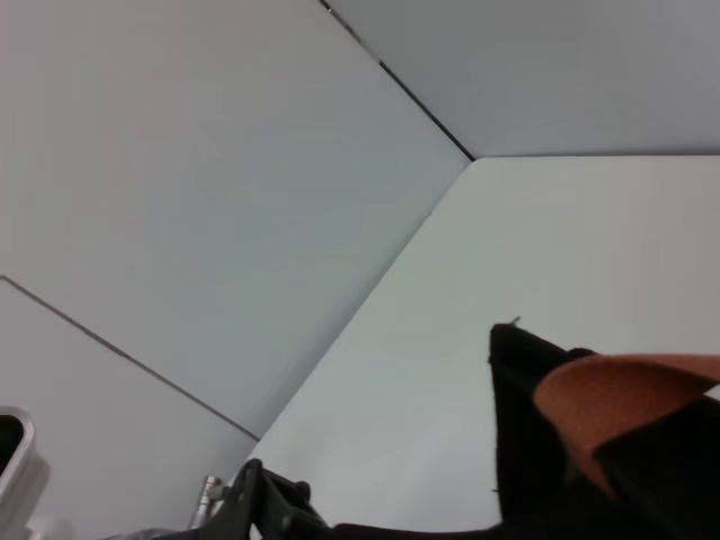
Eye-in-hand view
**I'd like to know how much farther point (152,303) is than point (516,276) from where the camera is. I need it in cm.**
11.0

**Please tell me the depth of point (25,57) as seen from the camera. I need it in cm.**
62.6

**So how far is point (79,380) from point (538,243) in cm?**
46.4

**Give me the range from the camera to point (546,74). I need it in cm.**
57.4

